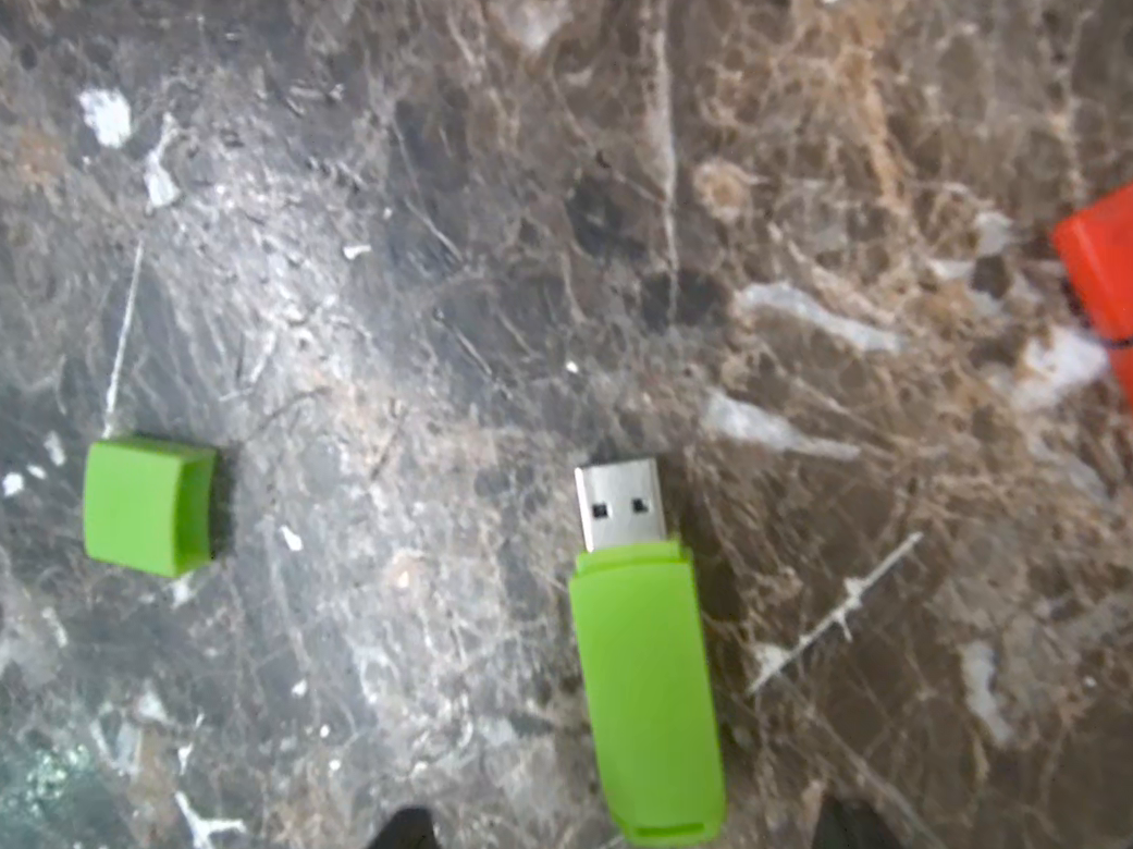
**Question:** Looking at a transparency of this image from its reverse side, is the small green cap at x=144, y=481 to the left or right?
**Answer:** right

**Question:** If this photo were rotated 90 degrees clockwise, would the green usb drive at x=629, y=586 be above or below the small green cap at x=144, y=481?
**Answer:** below

